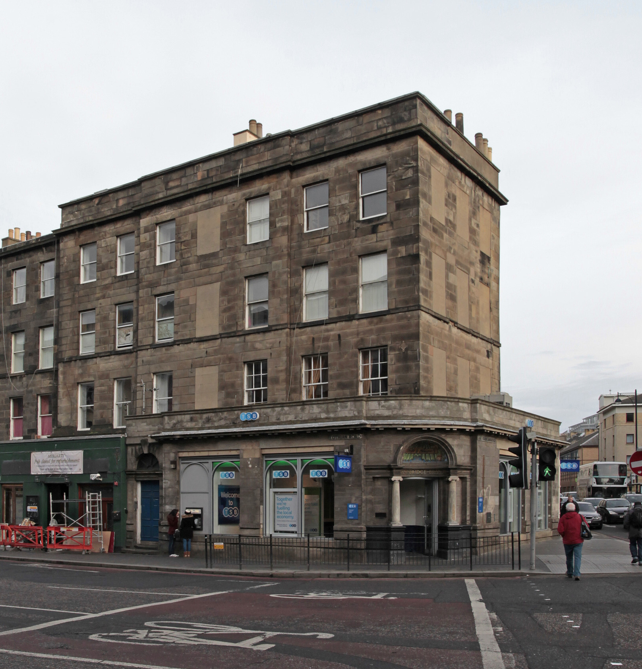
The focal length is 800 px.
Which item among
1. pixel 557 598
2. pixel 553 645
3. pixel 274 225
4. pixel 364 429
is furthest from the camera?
pixel 274 225

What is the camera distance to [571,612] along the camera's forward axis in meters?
13.4

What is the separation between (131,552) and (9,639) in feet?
63.9

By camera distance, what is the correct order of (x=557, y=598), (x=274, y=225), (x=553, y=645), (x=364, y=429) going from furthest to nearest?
(x=274, y=225), (x=364, y=429), (x=557, y=598), (x=553, y=645)

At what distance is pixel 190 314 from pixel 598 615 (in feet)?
71.3

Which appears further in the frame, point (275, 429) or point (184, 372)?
point (184, 372)

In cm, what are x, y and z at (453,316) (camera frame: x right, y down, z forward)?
(483, -67, 2915)

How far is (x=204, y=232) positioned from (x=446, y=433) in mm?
13014

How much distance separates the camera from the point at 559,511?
36352mm

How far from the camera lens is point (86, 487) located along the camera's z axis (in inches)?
1328

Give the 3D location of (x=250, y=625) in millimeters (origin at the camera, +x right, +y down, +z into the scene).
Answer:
(-1116, 4581, 12419)

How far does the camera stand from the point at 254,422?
2756 cm

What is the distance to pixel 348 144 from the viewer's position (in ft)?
93.5

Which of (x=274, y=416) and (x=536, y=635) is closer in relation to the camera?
(x=536, y=635)

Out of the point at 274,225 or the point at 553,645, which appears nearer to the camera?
the point at 553,645

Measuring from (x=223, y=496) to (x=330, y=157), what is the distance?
1284 centimetres

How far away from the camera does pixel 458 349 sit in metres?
29.4

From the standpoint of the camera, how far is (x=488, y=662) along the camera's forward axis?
9484mm

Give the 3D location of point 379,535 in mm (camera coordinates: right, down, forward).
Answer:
(1815, 6237, 24624)

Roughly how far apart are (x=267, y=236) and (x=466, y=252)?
25.0 feet

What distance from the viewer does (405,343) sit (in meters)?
26.5

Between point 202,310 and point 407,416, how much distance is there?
1040 centimetres

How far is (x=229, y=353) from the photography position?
3031 centimetres
